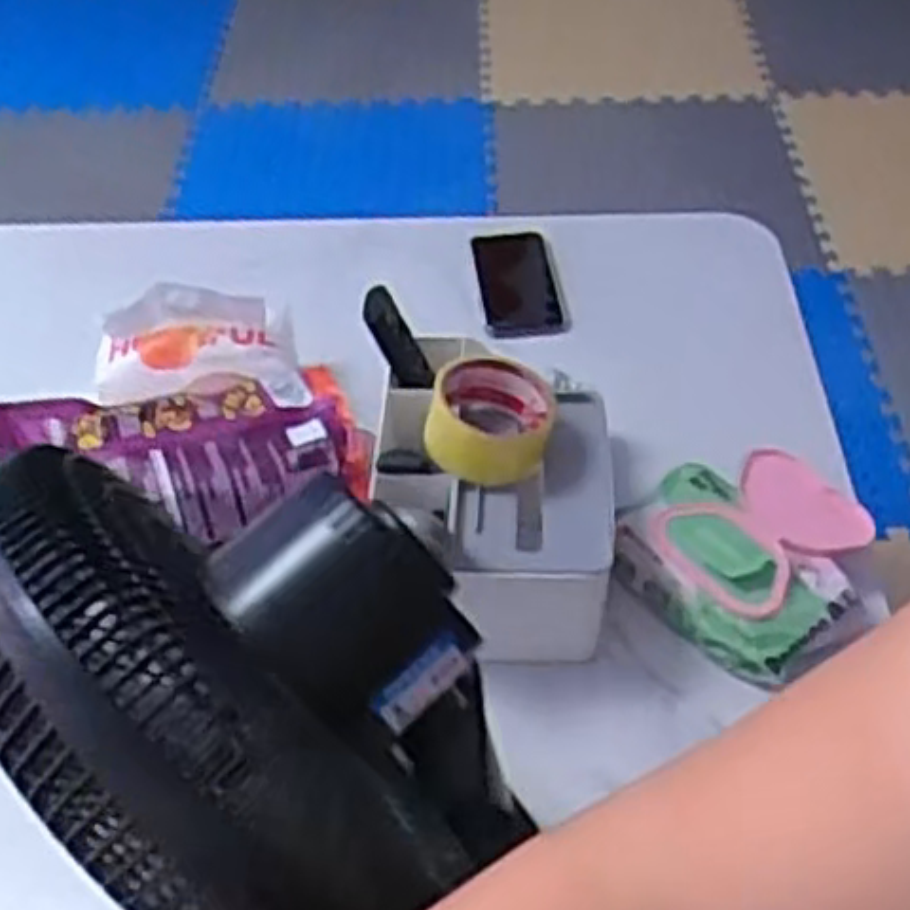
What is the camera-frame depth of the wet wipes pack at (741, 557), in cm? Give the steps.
Edge pixels: (663, 476), (848, 642)
Physical size across the line of sight ≈ 19.1 cm
Apparent size = √((848 − 663)² + (642 − 476)²) = 249 px
Focal length ≈ 1230 px
Depth = focal length × physical size / apparent size = 1230 × 19.1 / 249 = 94.3 cm
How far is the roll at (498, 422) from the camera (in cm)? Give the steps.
Edge pixels: (490, 354), (490, 489)
Physical size across the line of sight ≈ 10.2 cm
Apparent size = 489 − 354 = 135 px
Depth = focal length × physical size / apparent size = 1230 × 10.2 / 135 = 92.9 cm
